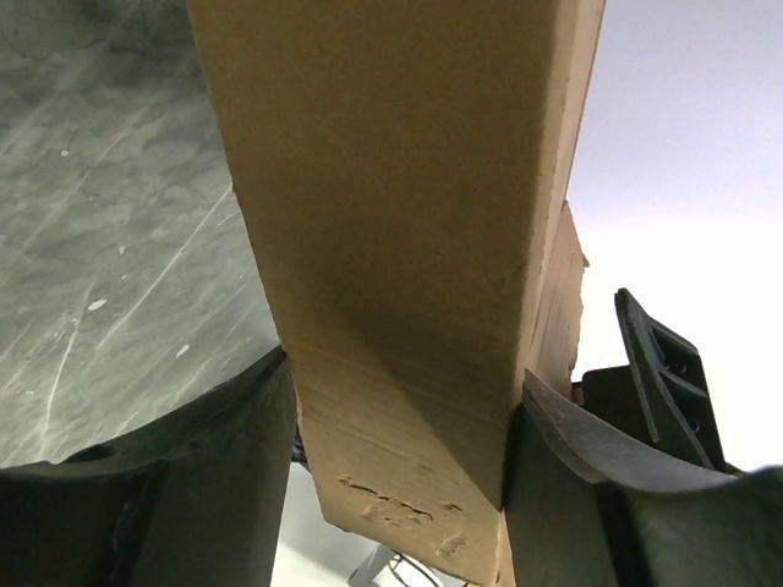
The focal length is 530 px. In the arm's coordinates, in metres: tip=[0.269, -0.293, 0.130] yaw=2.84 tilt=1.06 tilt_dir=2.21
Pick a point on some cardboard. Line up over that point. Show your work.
Cardboard: pixel (398, 107)
Spot straight below the gripper: (91, 135)
Error right in the picture ≈ 0.030 m
Error up in the picture ≈ 0.078 m
Picture right, in the arm's axes = (cos(yaw), sin(yaw)) = (cos(2.84), sin(2.84)) = (-0.955, 0.297)
Picture up, in the arm's axes = (-sin(yaw), cos(yaw)) = (-0.297, -0.955)
Move = error right * picture right + error up * picture up = 0.030 * (-0.955, 0.297) + 0.078 * (-0.297, -0.955) = (-0.052, -0.066) m
Target = tip + move = (0.269, -0.293) + (-0.052, -0.066) = (0.217, -0.359) m
Distance to move = sqrt((-0.052)^2 + (-0.066)^2) = 0.084 m
Lined up before moving (within 0.02 m)? 0.084 >= 0.02, so no
